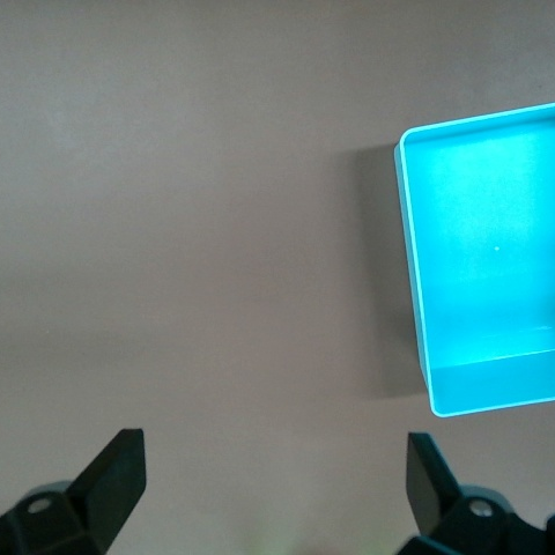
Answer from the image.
the bin at (x=515, y=115) side relative to gripper (left/right): right
Vertical gripper aim correction toward the bin at (x=515, y=115) (wrist cam): up
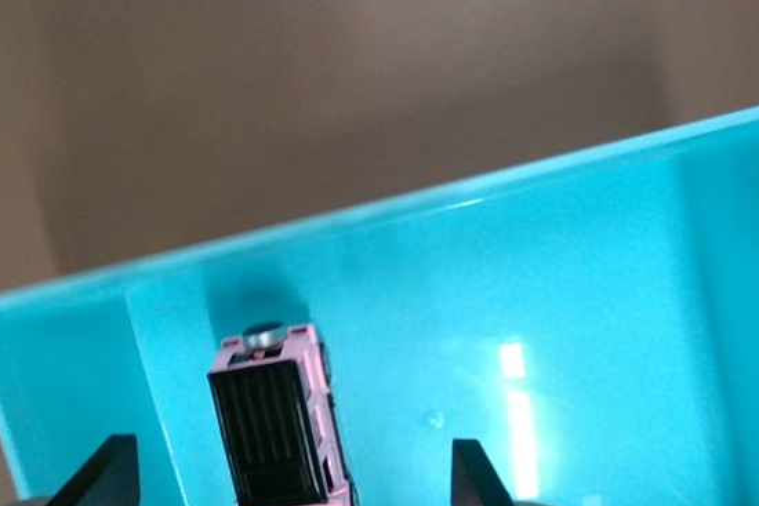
the turquoise bin at (x=566, y=268) side relative to gripper (left/right): right
Vertical gripper aim correction toward the pink jeep toy at (x=283, y=461) (wrist cam): down
